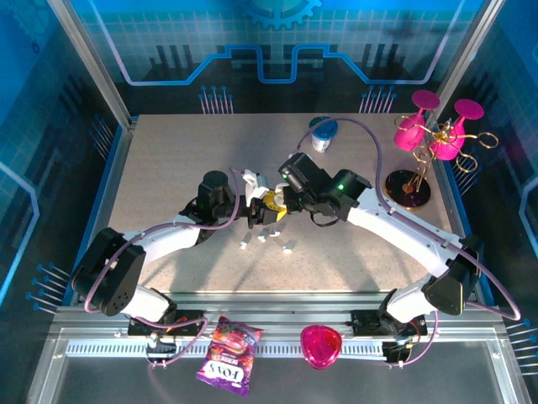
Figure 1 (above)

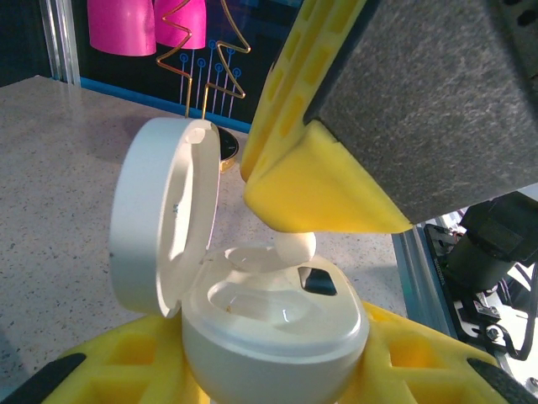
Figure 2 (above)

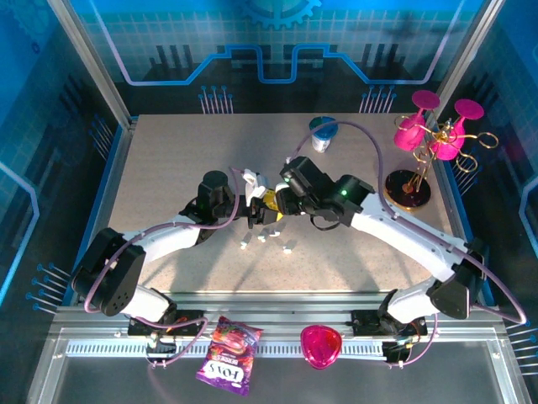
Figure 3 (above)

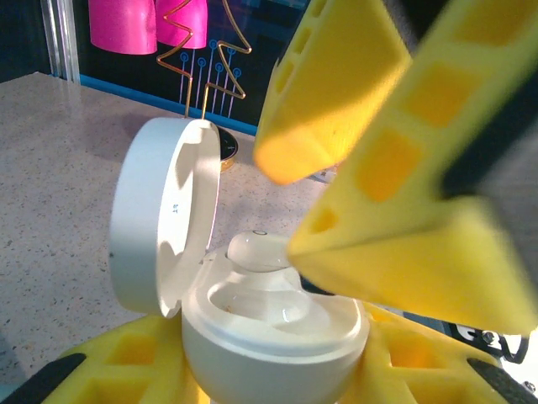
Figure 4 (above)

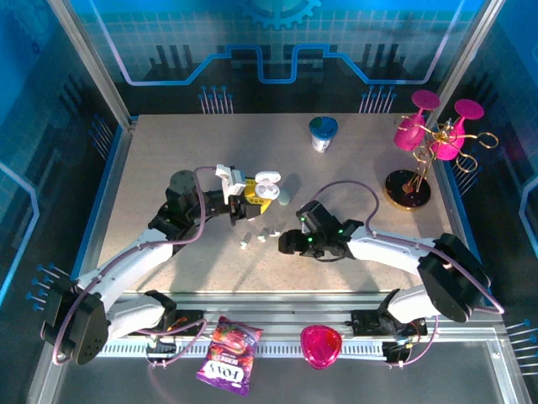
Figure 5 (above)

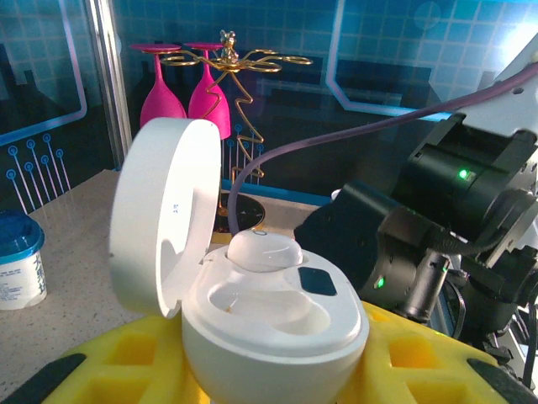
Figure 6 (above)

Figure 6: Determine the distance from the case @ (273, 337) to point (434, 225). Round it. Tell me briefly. Between the case @ (273, 337) and point (434, 225), the distance is 0.18 m.
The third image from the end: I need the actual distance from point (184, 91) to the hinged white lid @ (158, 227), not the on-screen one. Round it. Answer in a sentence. The real-world distance between point (184, 91) and the hinged white lid @ (158, 227) is approximately 0.70 m.
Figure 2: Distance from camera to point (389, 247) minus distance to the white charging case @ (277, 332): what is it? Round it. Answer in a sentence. Along the depth axis, point (389, 247) lies beyond the white charging case @ (277, 332) by 0.40 m.
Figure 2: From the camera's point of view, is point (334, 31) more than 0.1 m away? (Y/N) N
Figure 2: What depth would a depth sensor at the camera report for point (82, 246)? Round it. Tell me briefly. The range from the camera to point (82, 246) is 0.34 m.
